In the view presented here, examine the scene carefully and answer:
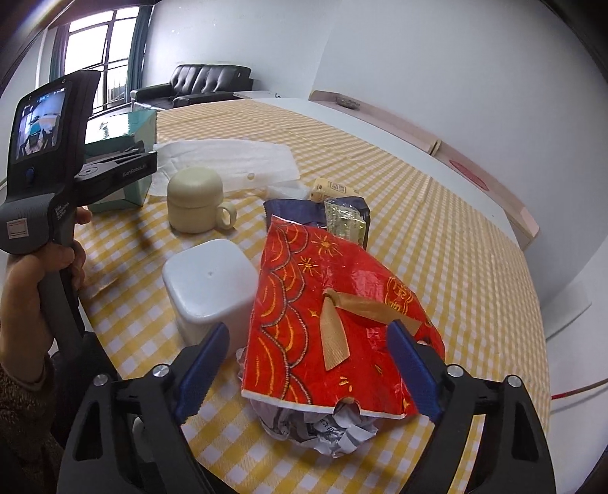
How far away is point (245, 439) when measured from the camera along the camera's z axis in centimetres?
10.8

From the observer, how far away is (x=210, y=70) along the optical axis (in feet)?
6.11

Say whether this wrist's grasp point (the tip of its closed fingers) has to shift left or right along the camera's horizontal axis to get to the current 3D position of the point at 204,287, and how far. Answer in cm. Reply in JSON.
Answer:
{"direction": "left", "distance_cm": 5.4}

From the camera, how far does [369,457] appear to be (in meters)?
0.11

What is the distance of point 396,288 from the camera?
159 millimetres

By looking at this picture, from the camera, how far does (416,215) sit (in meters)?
0.36

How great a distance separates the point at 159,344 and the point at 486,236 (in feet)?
2.01

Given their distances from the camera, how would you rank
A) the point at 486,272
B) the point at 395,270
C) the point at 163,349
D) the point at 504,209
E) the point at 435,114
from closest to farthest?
1. the point at 163,349
2. the point at 395,270
3. the point at 486,272
4. the point at 504,209
5. the point at 435,114

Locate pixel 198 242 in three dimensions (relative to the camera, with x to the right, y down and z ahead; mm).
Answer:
(-102, -19, 206)

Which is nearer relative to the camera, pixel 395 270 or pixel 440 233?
pixel 395 270

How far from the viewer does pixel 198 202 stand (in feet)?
0.66

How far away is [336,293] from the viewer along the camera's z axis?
0.13 metres

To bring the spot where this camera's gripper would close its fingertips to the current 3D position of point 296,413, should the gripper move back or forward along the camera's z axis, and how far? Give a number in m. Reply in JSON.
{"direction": "back", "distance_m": 0.034}

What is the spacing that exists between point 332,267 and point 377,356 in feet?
0.20

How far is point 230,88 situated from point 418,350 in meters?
2.66

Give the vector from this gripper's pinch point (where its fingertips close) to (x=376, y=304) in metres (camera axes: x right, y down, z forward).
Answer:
(0.041, -0.011, 0.007)

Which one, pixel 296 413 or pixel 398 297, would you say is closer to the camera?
pixel 296 413

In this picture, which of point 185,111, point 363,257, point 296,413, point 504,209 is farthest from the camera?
point 504,209

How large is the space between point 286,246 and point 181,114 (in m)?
0.56

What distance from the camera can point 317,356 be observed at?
0.10 metres

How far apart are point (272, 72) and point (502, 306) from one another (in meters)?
2.56

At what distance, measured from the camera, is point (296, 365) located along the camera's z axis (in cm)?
9.6

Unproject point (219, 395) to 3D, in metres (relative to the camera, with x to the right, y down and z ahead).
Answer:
(-0.054, 0.083, 0.123)

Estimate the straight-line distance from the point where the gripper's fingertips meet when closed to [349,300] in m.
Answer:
0.03

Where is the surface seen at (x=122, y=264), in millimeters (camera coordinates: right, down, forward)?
(-164, 2, 164)

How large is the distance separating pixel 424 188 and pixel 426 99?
1.19 m

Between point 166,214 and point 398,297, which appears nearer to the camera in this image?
point 398,297
